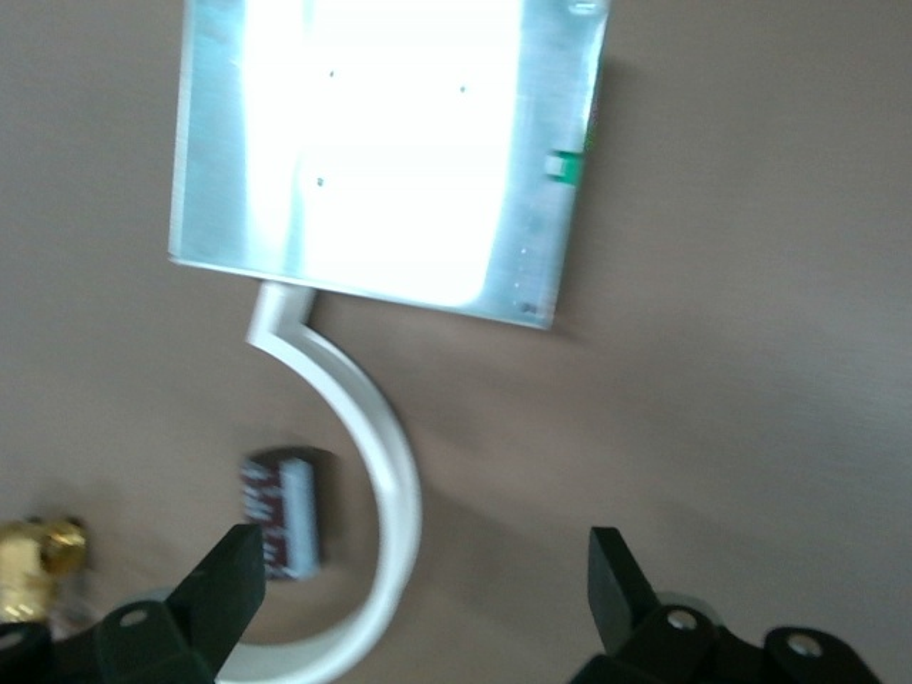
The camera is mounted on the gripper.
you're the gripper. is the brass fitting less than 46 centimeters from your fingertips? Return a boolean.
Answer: true
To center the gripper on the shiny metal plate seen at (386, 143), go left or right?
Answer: left
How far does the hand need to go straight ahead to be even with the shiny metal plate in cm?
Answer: 1.6
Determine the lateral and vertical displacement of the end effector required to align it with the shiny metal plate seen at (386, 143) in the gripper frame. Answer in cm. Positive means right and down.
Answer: (-1.2, -12.4)
